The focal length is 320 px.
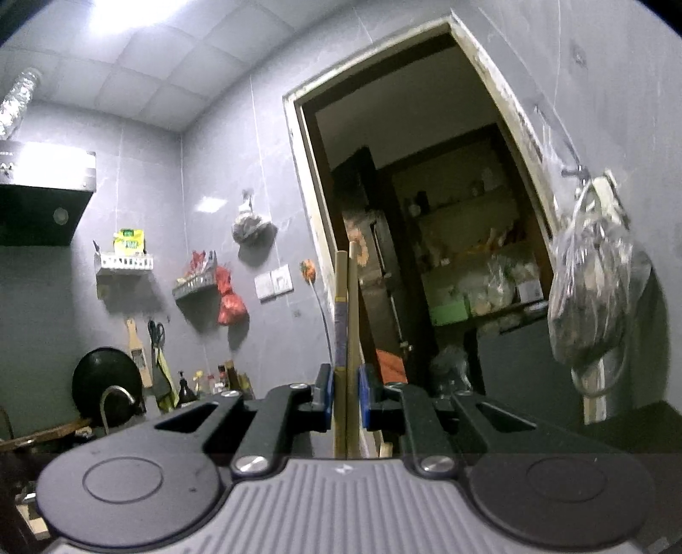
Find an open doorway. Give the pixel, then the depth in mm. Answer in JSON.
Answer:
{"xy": [426, 235], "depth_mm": 2114}

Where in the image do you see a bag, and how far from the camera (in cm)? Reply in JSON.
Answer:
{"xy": [590, 277], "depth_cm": 41.6}

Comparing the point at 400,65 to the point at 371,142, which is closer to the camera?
the point at 400,65

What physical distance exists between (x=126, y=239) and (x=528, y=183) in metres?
2.207

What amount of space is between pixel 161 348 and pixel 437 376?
1488 mm

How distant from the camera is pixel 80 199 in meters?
0.674

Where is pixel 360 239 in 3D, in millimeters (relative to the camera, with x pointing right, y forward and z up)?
(92, 1853, 339)

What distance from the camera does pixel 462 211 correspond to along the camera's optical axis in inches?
78.19

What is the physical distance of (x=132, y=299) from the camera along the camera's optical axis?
44.60 inches

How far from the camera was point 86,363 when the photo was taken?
2.754ft

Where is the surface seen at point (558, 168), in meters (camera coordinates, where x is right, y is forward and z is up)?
(0.510, 0.582, 0.305)

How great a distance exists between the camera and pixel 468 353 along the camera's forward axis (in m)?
1.808

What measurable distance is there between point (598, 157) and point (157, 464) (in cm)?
81.0

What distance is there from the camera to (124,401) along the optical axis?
35.84 inches

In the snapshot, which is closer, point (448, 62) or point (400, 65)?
point (400, 65)

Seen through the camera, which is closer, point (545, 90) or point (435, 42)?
point (545, 90)

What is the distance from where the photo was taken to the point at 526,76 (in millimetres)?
638

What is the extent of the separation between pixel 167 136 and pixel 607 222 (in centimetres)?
195.9

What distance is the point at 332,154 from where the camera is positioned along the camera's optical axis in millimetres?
1905
